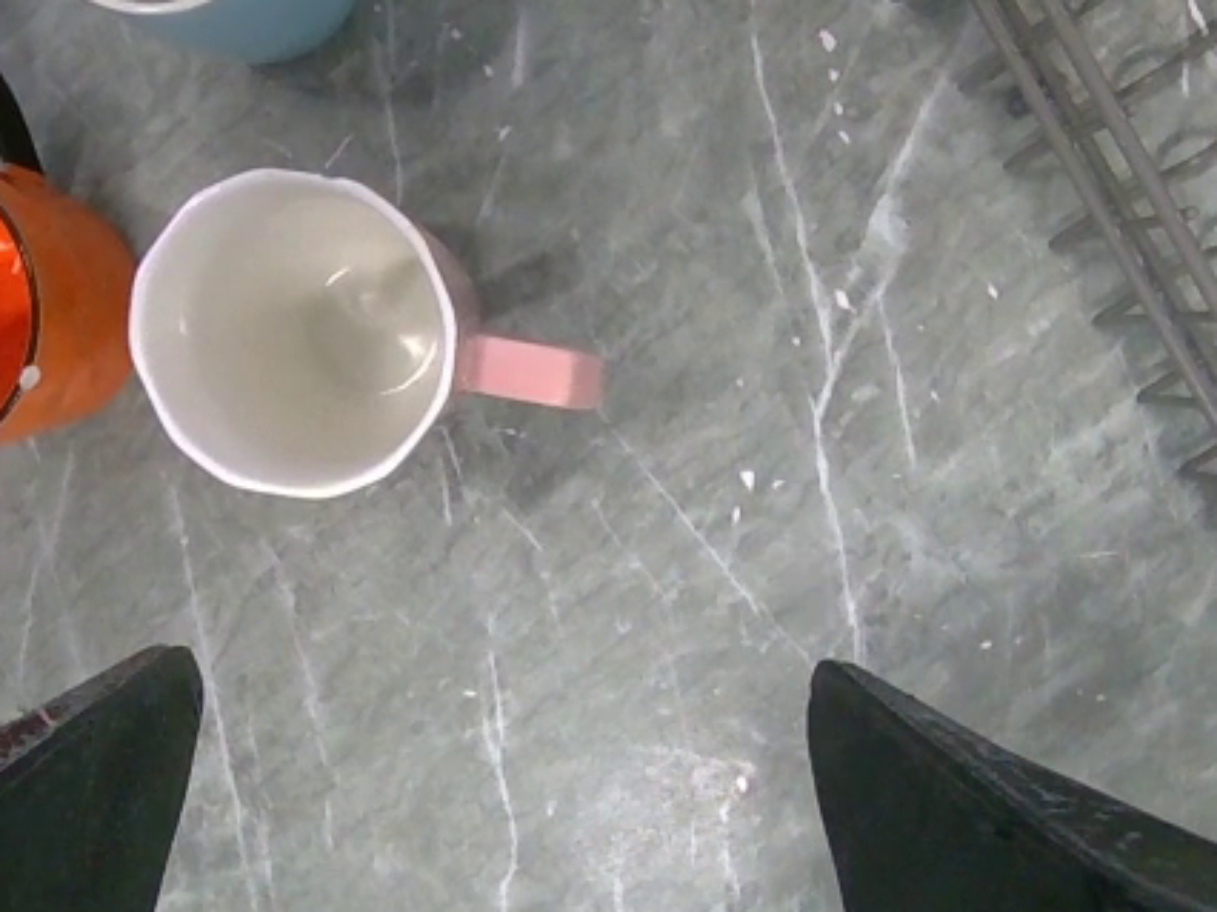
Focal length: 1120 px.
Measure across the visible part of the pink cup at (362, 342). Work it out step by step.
Physical span ~ 7.8 cm
Endpoints: (253, 490), (436, 242)
Span in pixels = sqrt((436 - 253)**2 + (490 - 242)**2) = 308 px
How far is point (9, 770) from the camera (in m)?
0.098
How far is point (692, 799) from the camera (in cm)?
41.1
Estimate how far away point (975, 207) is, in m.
0.364
